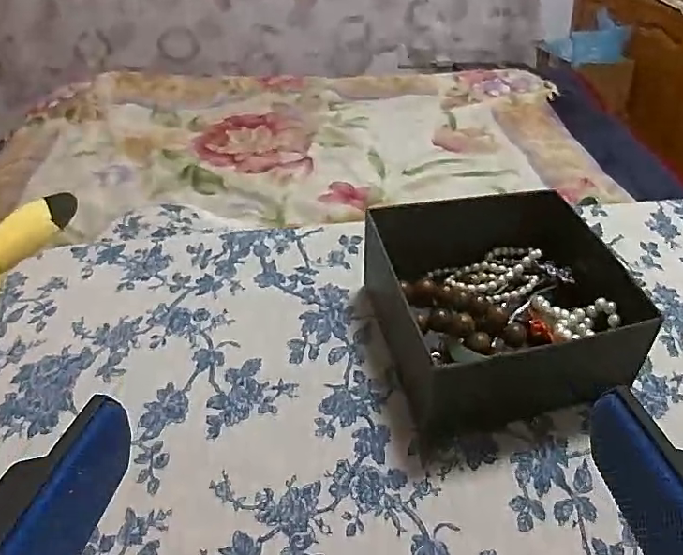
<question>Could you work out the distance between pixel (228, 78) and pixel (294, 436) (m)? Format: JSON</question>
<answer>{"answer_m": 1.295}</answer>
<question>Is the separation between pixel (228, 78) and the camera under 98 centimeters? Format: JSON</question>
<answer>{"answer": false}</answer>
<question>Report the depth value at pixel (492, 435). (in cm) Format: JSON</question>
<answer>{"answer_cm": 27.7}</answer>
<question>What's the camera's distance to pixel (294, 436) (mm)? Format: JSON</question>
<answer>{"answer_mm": 280}</answer>
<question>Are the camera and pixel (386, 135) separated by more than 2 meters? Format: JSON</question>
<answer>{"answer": false}</answer>
